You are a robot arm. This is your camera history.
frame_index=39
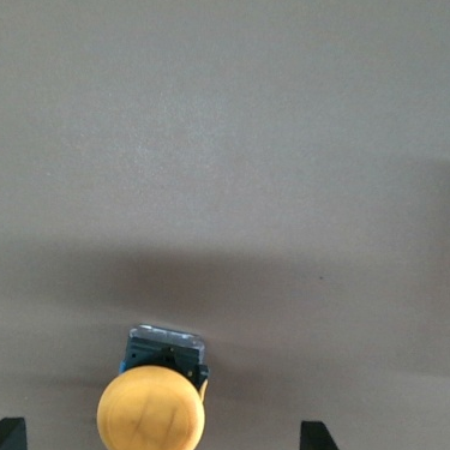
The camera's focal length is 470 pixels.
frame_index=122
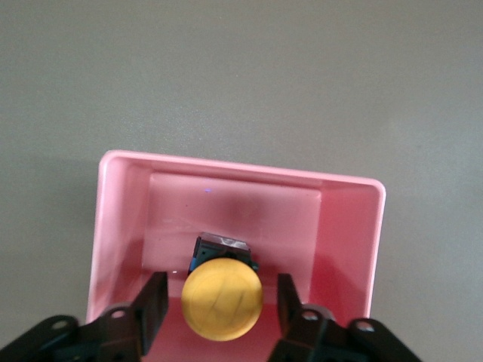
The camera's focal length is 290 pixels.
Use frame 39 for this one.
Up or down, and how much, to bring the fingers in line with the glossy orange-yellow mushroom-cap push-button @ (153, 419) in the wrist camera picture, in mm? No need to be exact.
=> up 5 mm
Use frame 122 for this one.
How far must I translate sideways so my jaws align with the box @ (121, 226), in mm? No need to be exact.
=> left 56 mm
